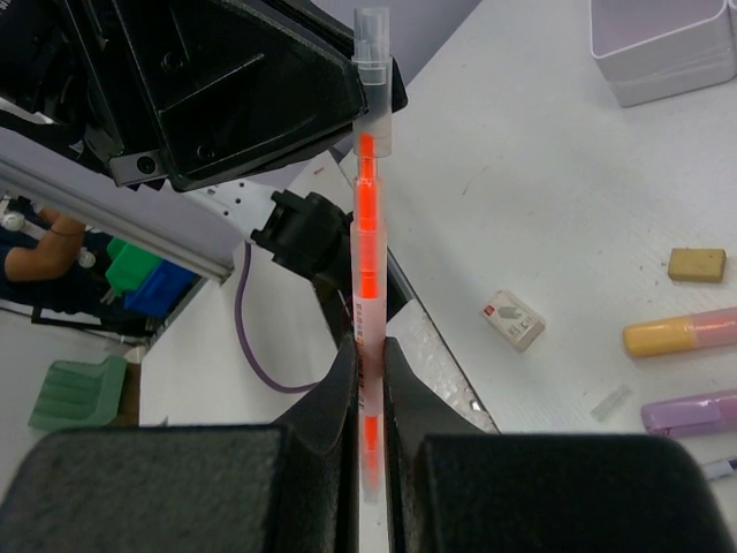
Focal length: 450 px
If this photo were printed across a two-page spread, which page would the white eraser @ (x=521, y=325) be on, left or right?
Right
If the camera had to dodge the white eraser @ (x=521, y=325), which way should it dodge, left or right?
Left
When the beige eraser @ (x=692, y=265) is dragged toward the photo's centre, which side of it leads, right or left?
Left
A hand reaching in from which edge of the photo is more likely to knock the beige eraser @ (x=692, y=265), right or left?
Right
